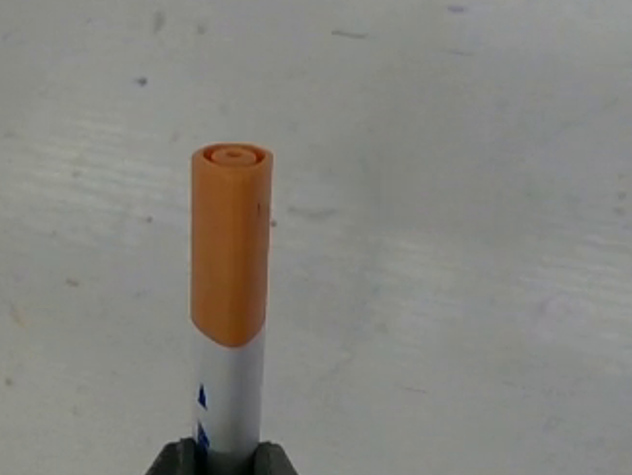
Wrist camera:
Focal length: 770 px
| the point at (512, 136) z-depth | 24.4 centimetres |
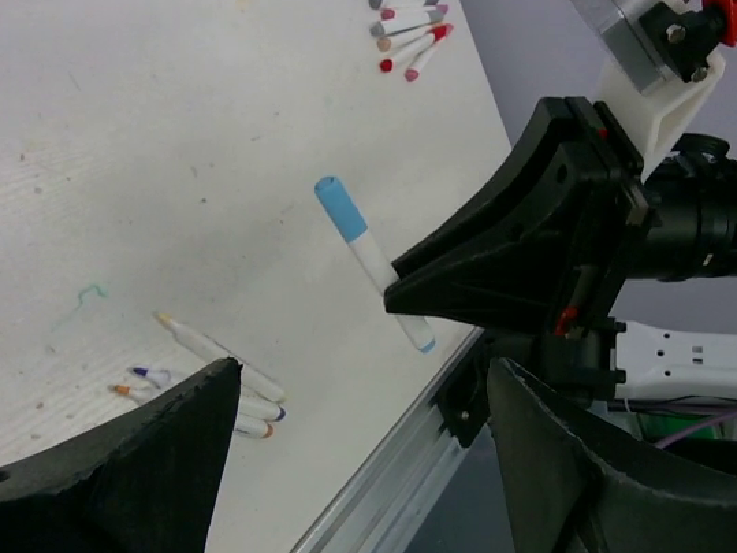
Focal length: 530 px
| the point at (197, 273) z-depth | 36.4 centimetres |
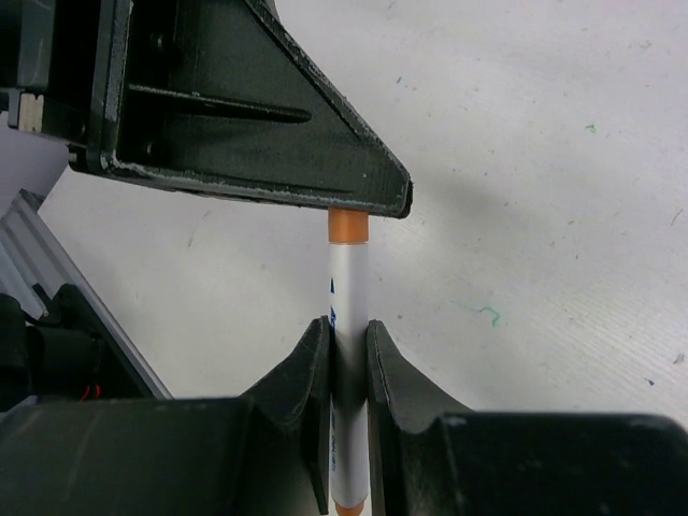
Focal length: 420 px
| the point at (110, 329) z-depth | 44.0 centimetres |
